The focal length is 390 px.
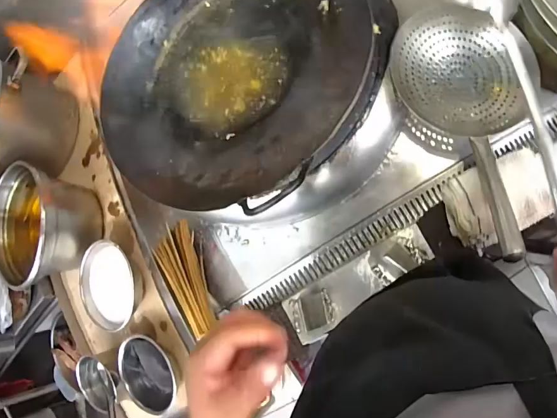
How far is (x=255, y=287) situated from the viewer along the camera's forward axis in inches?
27.88

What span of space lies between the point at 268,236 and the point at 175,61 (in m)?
0.364

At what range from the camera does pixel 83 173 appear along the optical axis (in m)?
0.842

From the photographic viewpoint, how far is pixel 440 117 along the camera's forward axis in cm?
56.3

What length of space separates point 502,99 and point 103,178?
0.801 meters

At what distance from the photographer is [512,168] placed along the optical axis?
18.56 inches

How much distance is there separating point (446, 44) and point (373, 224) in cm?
33.9

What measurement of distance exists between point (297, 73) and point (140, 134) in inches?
10.26

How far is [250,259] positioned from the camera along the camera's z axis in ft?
2.353

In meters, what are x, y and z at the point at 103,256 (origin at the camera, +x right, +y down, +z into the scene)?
(-0.347, 0.081, 0.699)

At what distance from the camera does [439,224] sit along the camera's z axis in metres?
0.539

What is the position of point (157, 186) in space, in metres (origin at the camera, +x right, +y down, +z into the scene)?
(-0.189, -0.036, 0.576)

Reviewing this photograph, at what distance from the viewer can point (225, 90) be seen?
62.4cm

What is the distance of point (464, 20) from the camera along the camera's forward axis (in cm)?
54.4

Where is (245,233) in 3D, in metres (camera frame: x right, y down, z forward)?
(-0.063, 0.044, 0.724)

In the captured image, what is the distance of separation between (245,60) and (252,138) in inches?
5.58

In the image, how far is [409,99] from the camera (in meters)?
0.563
